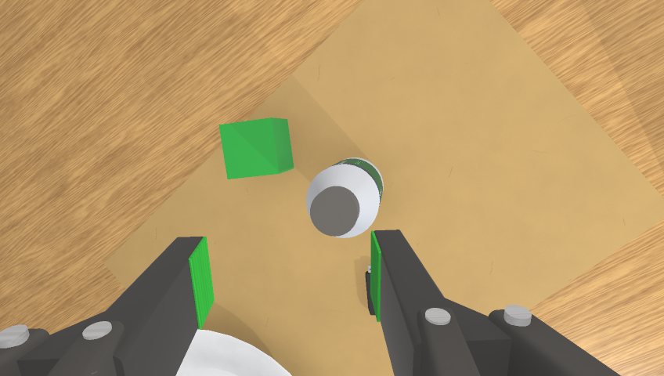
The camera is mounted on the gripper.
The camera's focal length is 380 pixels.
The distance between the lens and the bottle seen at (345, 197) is 23.3 cm.
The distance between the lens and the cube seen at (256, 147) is 31.1 cm.
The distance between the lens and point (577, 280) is 32.9 cm.
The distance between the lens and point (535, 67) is 30.9 cm.
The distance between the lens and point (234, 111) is 35.9 cm.
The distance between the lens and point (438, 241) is 34.3 cm.
